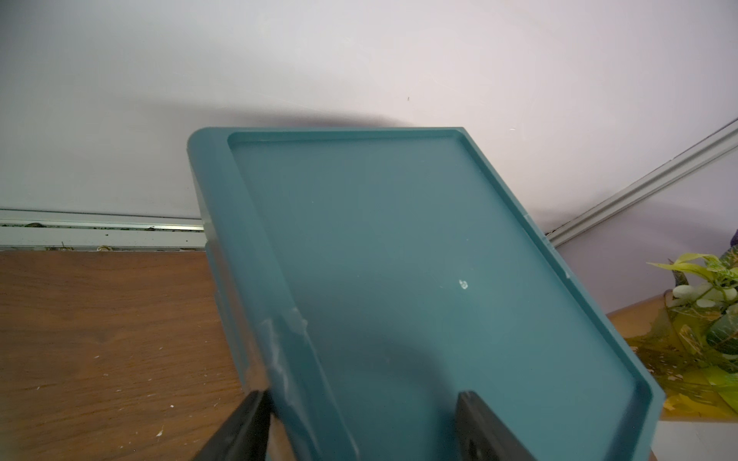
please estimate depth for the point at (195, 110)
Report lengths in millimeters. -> 215 millimeters, roughly.
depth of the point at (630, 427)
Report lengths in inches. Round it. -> Roughly 5 inches.
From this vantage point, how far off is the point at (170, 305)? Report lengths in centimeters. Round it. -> Close to 26 centimeters.
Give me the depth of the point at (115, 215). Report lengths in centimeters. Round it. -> The camera is 28 centimeters from the point at (115, 215).
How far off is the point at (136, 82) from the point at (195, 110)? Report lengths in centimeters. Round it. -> Looks like 4 centimeters.
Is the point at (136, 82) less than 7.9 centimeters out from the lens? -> Nope.
